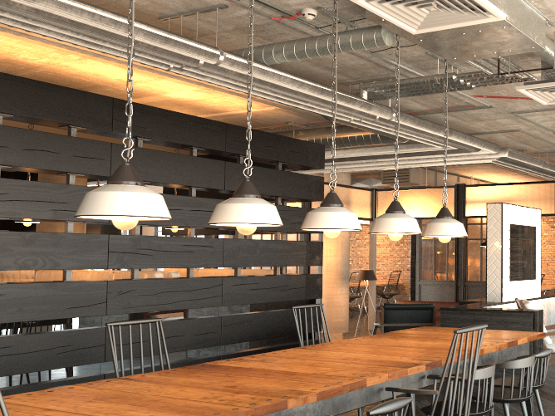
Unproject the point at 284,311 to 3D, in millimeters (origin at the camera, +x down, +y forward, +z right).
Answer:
(1148, 7964, 94)

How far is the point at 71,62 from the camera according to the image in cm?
695

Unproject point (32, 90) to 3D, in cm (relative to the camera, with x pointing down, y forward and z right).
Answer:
(-89, 610, -175)

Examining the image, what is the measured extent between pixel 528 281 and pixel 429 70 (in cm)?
417

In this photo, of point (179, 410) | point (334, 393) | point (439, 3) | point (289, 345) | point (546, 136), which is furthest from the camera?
point (546, 136)

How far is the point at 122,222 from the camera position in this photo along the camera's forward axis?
3175mm

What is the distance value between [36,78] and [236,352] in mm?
3250

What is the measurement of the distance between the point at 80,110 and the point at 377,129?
2654 millimetres

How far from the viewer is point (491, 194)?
11.9 meters

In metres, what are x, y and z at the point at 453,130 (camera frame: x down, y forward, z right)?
(-0.85, 7.35, 1.85)

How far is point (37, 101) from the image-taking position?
612 cm

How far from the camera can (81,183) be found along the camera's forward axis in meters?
9.36

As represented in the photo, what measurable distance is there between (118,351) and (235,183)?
198cm

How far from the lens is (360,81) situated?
6.79 metres

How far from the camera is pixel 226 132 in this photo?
7.46 m

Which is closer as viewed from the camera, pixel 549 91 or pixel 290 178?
pixel 549 91

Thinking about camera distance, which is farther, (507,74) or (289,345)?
(289,345)

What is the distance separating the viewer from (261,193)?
7770 mm

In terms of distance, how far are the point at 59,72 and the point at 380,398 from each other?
16.4 feet

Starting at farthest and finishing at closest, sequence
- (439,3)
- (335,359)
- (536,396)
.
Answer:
(536,396) → (335,359) → (439,3)

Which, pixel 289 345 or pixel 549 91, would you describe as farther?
pixel 289 345

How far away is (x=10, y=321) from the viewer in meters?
5.91

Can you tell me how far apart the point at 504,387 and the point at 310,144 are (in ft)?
14.2
